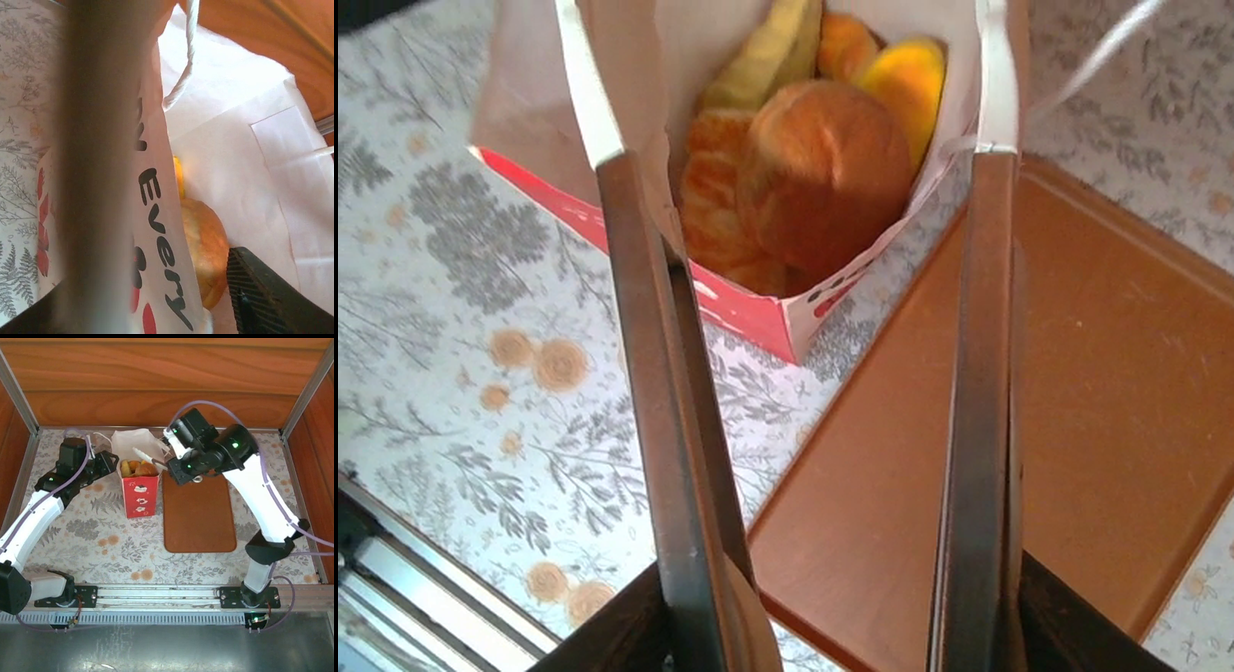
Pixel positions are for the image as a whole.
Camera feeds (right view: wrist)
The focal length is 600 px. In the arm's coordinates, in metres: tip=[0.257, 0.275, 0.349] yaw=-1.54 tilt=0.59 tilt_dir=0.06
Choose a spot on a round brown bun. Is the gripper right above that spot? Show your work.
Round brown bun: at (820, 168)
Where the gripper would land: (845, 474)
Offset right in the image: about -0.009 m
Offset up in the image: about 0.143 m
Image right, in the arm's axes = (cos(yaw), sin(yaw)) = (cos(-1.54), sin(-1.54)) = (0.031, -1.000)
Image up, in the arm's axes = (-sin(yaw), cos(yaw)) = (1.000, 0.031)
Move = offset right * image right + offset up * image up = -0.009 * (0.031, -1.000) + 0.143 * (1.000, 0.031) = (0.143, 0.013) m
Target = tip + move = (0.257, 0.275) + (0.143, 0.013) = (0.400, 0.288) m
Distance to move = sqrt(0.143^2 + 0.013^2) = 0.144 m
Lined up (within 0.02 m)? 0.144 >= 0.02, so no
